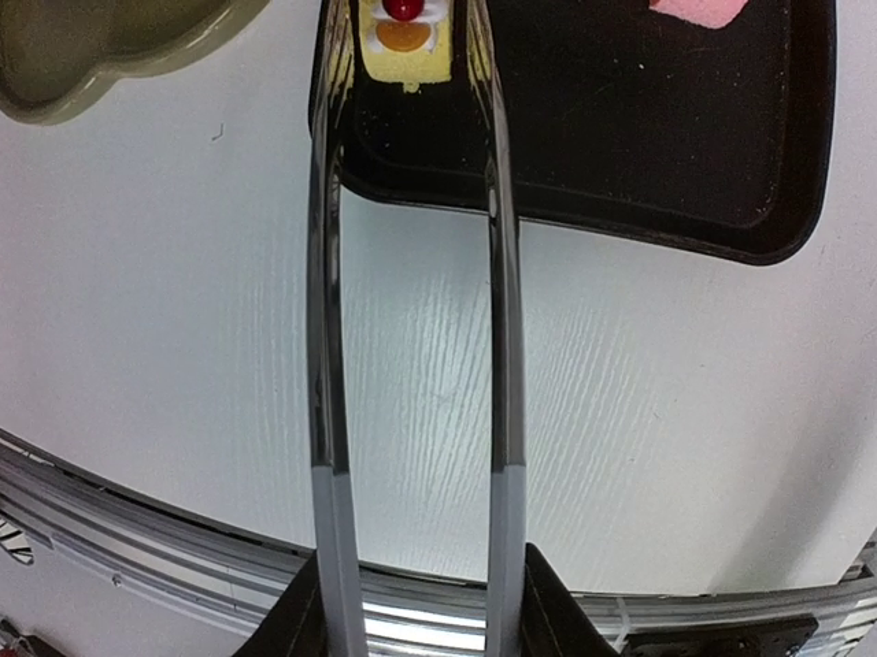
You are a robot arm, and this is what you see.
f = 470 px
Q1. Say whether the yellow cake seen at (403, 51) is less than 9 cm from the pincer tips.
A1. No.

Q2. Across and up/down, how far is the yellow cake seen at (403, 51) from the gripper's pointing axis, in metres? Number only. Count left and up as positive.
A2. (0.007, 0.111)

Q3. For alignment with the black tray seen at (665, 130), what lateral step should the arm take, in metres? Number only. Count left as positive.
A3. -0.112

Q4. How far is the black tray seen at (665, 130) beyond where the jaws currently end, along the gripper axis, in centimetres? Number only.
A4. 14.6

